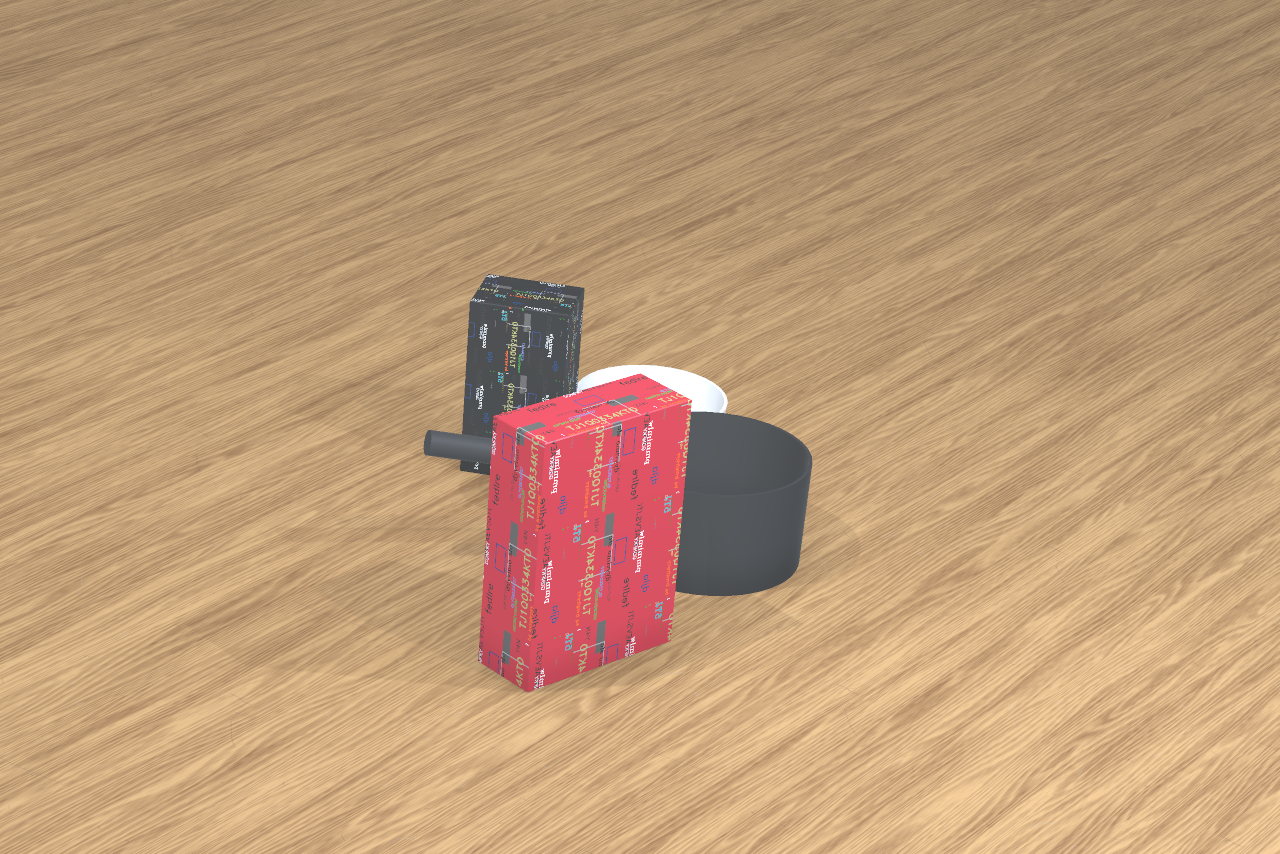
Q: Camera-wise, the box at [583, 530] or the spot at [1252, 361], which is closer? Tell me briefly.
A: The box at [583, 530] is in front.
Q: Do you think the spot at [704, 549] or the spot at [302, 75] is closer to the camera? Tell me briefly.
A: The spot at [704, 549] is closer to the camera.
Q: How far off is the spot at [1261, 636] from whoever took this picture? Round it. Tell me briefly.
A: Depth: 3.0 m.
